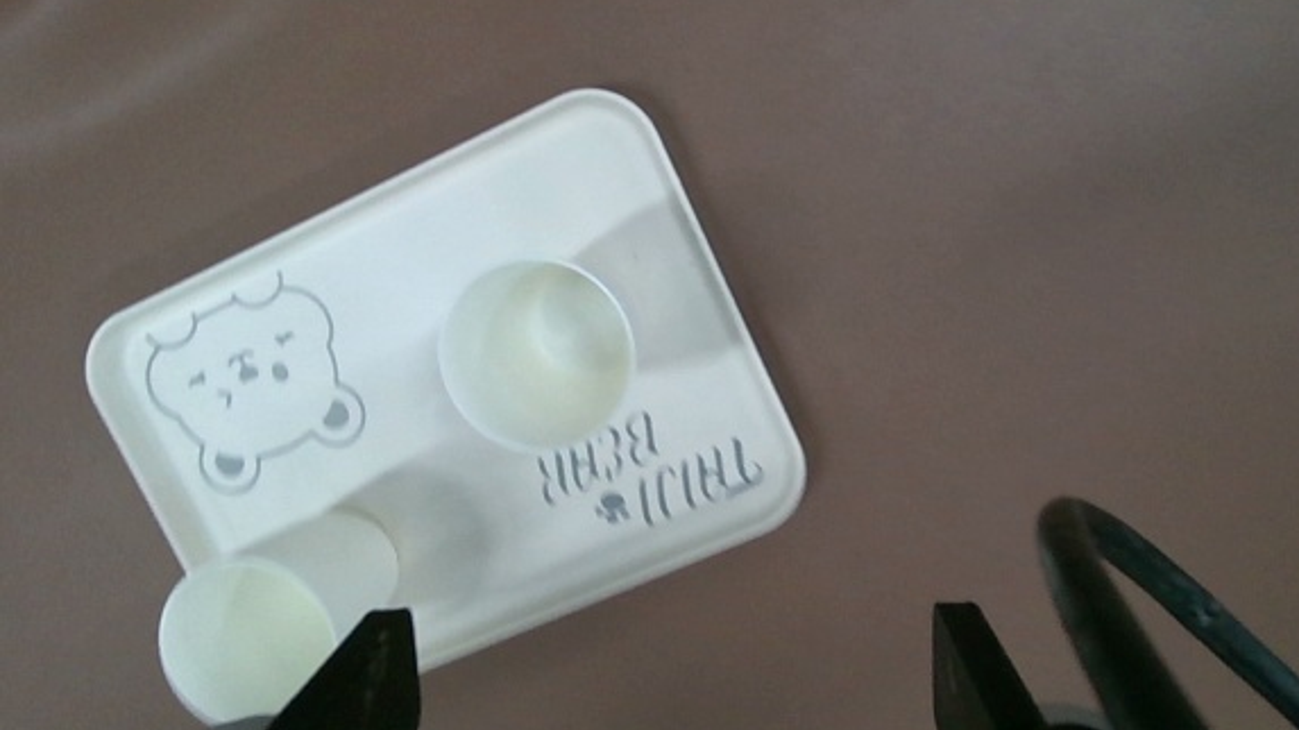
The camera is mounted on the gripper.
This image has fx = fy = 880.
Which should you avoid if you want the smaller object, the cream bear tray at [268, 395] or the cup? The cream bear tray.
Would placing the cream bear tray at [268, 395] require less free space than placing the cup? No.
Is a small leftward camera yaw a good way to centre the cream bear tray at [268, 395]? Yes.
